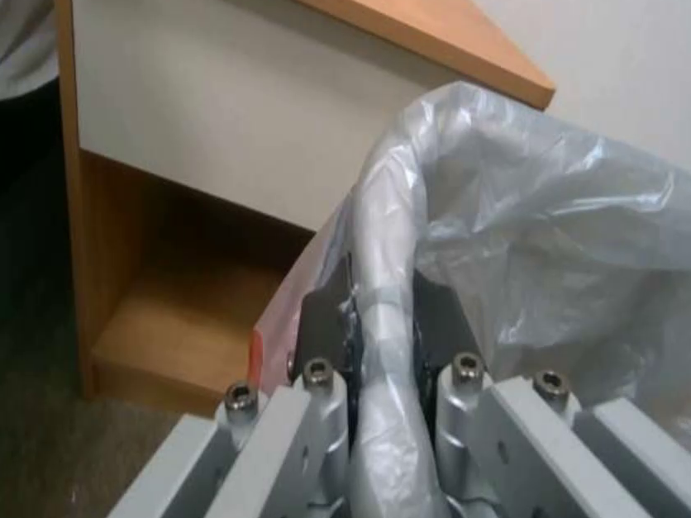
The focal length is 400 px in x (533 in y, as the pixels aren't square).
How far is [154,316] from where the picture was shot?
0.529 metres

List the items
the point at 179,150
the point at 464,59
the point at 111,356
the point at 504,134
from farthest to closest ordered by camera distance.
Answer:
the point at 111,356 > the point at 179,150 > the point at 464,59 > the point at 504,134

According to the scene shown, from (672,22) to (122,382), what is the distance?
2.876 ft

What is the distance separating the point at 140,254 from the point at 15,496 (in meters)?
0.243

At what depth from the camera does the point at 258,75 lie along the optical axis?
12.95 inches

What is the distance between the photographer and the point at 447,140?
153mm

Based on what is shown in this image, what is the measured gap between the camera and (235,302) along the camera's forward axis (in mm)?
591

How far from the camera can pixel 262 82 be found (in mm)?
332

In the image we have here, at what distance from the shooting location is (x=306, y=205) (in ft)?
1.261

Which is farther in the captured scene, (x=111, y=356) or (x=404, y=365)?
(x=111, y=356)

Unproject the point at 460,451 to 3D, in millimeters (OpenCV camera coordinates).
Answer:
(28, 35, 97)

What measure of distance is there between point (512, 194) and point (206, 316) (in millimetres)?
478

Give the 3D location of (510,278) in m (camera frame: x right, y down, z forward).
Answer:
(0.077, 0.007, 0.188)

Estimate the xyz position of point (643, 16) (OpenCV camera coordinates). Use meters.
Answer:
(0.456, -0.279, 0.606)

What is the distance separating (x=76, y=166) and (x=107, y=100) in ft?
0.201

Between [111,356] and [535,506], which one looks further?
[111,356]

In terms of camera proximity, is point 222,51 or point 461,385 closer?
point 461,385

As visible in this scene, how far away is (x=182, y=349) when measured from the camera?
514mm

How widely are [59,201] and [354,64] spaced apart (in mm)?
504

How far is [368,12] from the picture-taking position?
0.293 meters

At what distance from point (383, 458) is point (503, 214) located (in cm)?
11.0

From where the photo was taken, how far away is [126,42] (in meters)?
0.318

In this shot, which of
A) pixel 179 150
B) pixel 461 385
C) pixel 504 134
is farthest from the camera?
pixel 179 150
